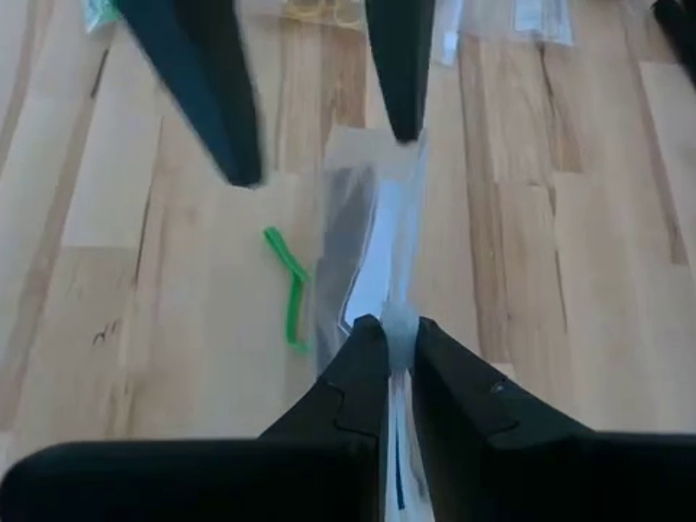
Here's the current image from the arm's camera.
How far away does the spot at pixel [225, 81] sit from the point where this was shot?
Approx. 8.6 cm

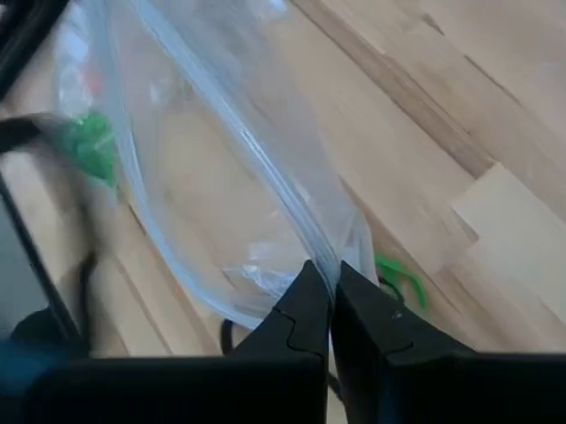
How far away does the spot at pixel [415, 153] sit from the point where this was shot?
Approx. 28.5 cm

